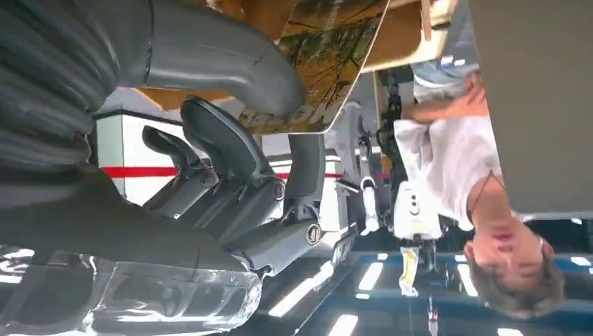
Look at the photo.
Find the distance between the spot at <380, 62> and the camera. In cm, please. 17.6 cm
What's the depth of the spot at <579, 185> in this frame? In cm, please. 21.4 cm
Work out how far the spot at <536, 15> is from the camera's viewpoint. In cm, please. 27.6 cm
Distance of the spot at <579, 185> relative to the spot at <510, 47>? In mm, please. 135 mm
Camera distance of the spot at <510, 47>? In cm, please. 27.1 cm
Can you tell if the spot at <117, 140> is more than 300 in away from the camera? no
